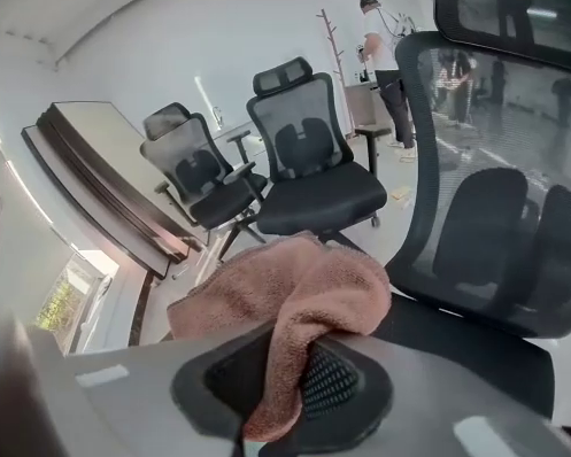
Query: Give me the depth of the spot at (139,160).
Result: About 1.264m from the camera.
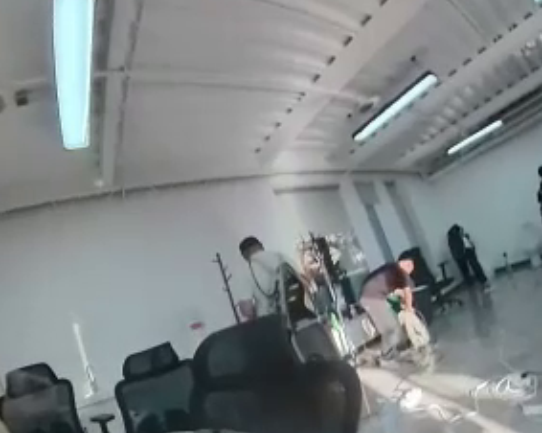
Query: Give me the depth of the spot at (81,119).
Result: About 1.698m from the camera.
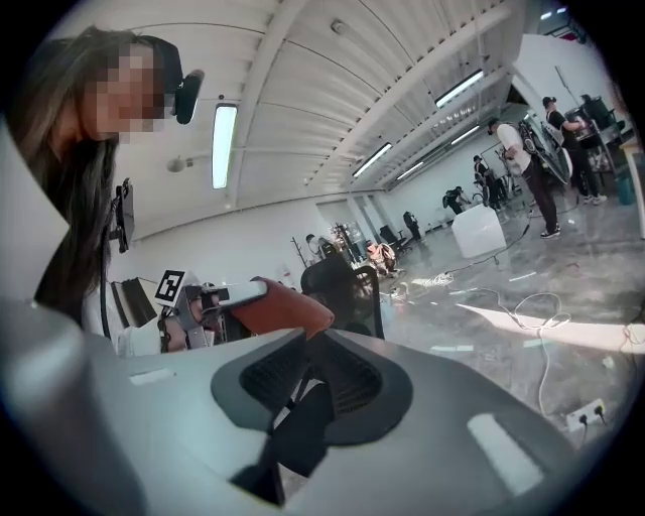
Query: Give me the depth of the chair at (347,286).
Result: About 0.840m from the camera.
